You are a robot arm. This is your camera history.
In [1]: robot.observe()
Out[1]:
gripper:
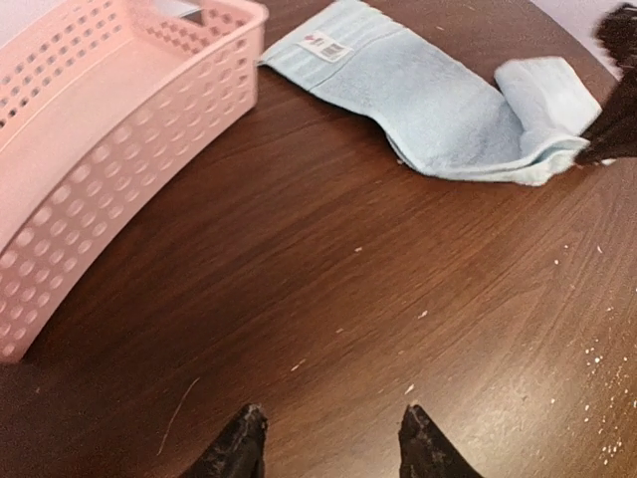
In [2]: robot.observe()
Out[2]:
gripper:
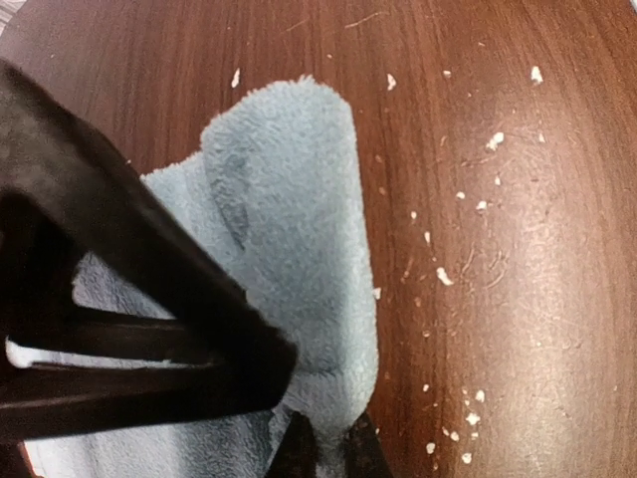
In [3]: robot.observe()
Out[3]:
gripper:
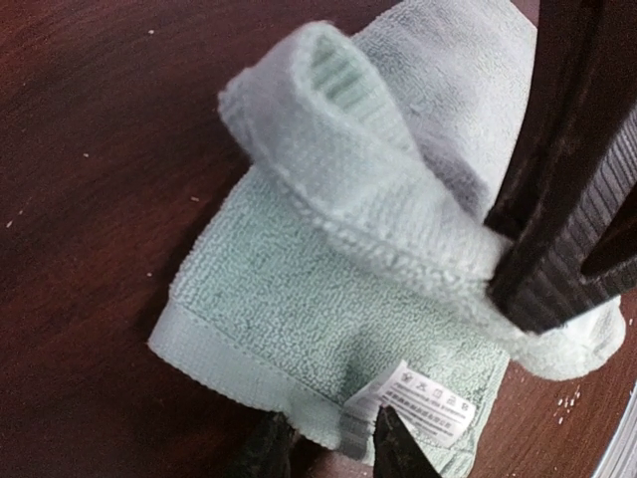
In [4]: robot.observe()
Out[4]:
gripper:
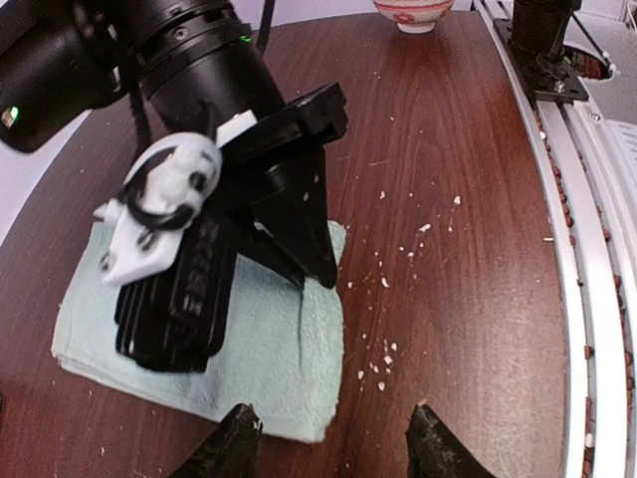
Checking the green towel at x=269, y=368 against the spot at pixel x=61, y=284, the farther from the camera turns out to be the spot at pixel x=61, y=284.
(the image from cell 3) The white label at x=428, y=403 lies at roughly 10.4 cm from the camera.
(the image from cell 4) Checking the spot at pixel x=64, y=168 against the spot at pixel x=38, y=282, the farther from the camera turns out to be the spot at pixel x=64, y=168.
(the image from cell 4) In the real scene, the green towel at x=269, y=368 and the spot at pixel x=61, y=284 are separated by 25.8 cm, point to point.
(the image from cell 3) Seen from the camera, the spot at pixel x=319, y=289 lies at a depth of 10.1 cm.
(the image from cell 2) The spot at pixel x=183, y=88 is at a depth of 13.2 cm.
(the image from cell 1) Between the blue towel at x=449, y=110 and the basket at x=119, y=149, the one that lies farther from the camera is the blue towel.
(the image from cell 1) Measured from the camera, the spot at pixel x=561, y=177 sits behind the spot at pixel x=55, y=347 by 9.0 cm.
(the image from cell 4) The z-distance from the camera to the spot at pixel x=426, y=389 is 16.1 cm.
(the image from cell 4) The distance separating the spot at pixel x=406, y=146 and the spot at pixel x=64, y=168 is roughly 51.0 cm.
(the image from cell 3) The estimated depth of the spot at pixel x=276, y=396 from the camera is 9.3 cm.
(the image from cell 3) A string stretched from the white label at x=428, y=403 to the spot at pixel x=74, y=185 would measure 13.7 cm.
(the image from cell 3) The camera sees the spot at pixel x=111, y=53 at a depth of 8.9 cm.
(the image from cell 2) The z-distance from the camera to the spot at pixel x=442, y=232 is 9.8 cm.
